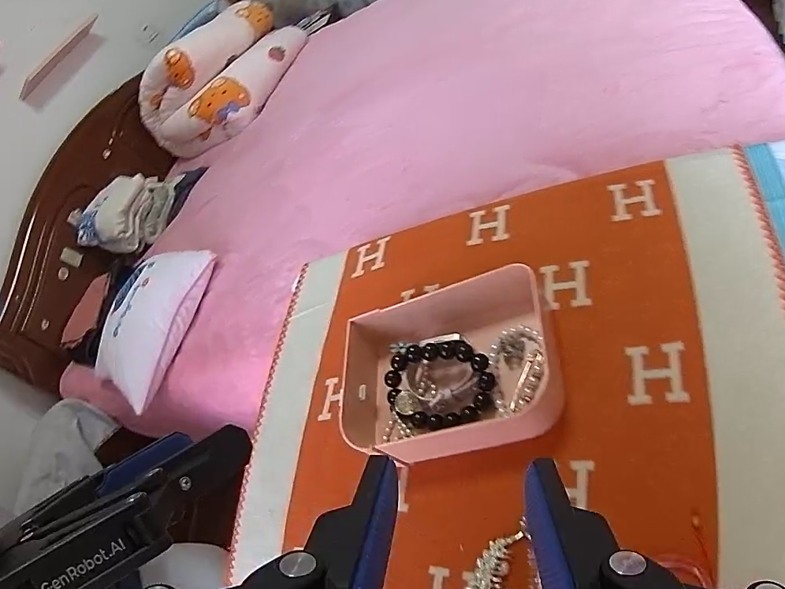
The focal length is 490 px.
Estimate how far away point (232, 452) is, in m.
0.177
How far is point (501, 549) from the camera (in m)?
0.345
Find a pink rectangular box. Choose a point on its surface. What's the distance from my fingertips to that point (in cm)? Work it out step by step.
Where the fingertips would meet: at (454, 484), depth ≈ 12.9 cm
Pink rectangular box: at (501, 299), depth ≈ 42.5 cm
Ahead = object depth - fingertip depth = 42.5 - 12.9 = 29.6 cm
Right of the fingertips ≈ 4.4 cm
Down from the fingertips ≈ -8.2 cm
Total distance = sqrt(ahead^2 + right^2 + down^2) = sqrt(29.6^2 + 4.4^2 + (-8.2)^2) = 31.0 cm
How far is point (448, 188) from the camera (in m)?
0.770
